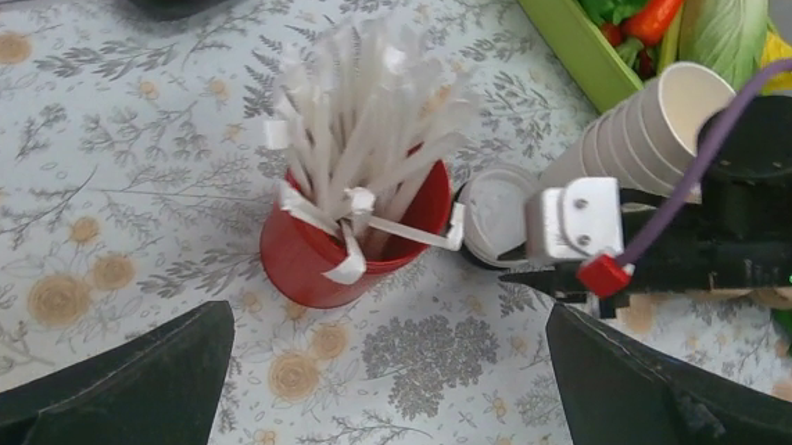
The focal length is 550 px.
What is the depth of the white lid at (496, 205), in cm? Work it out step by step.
True span ~ 9.3 cm
Edge pixels: (486, 262), (504, 164)
Span in pixels = sqrt((504 - 486)**2 + (262 - 164)**2) = 100 px
Distance from the camera = focal length * true span / span in pixels = 550 * 9.3 / 100 = 51.1 cm
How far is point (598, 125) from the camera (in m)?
0.453
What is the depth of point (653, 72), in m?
0.611
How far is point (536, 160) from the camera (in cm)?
58.5
